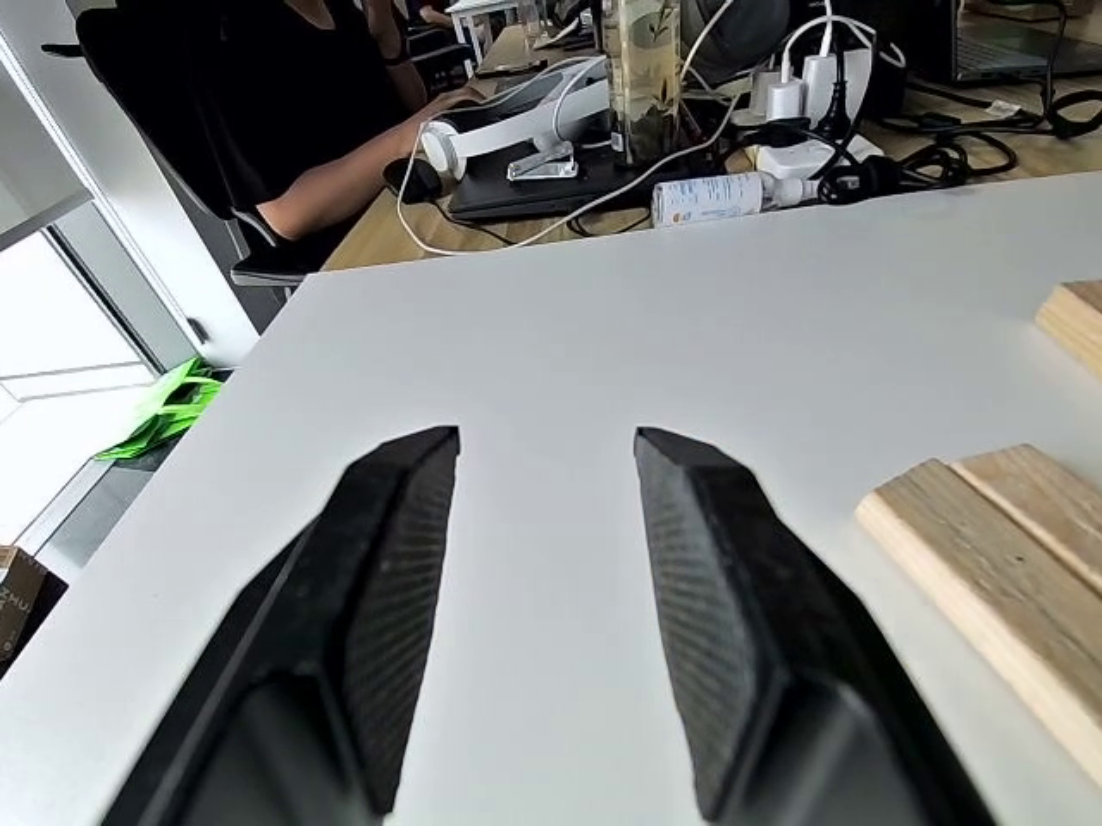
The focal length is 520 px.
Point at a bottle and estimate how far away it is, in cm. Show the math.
Position in the image: (725, 197)
Endpoints: (652, 206), (816, 185)
Size in the image = sqrt((816 - 652)**2 + (206 - 185)**2) = 165 px
Actual size ~ 14.1 cm
Depth = focal length * actual size / size in the image = 520 * 14.1 / 165 = 44.4 cm
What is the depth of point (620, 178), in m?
0.52
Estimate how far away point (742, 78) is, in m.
0.55
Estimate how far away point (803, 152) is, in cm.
48.7
